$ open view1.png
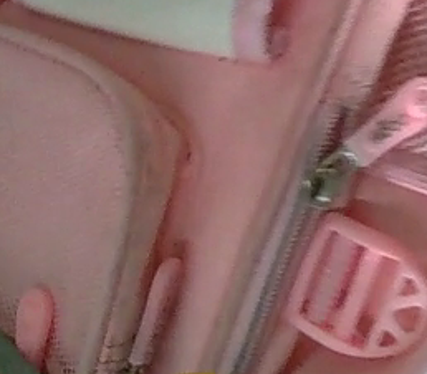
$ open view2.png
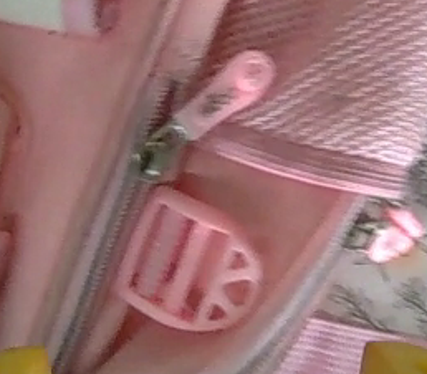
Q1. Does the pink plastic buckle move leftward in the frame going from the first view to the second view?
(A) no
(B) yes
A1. (B)

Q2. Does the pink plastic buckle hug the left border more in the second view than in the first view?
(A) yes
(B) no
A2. (A)

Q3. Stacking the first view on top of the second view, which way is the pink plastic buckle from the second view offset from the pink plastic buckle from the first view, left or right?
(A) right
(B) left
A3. (B)

